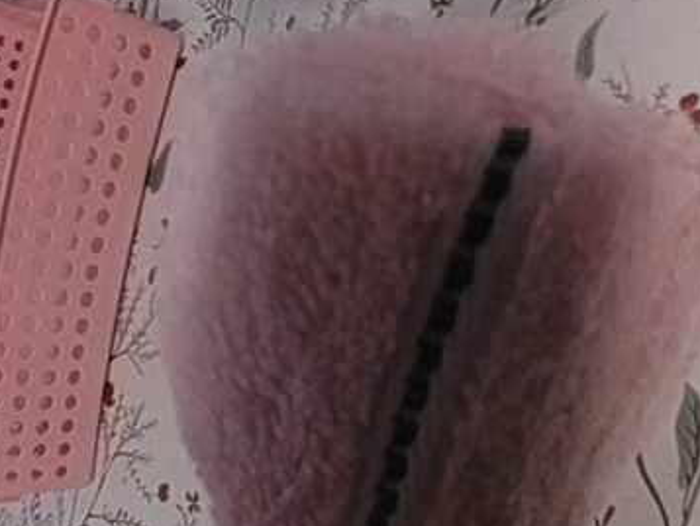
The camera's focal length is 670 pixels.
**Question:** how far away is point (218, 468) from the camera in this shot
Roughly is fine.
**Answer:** 65 millimetres

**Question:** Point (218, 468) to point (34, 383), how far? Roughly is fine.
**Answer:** 303 millimetres

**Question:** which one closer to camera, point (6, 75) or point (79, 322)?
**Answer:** Point (79, 322)

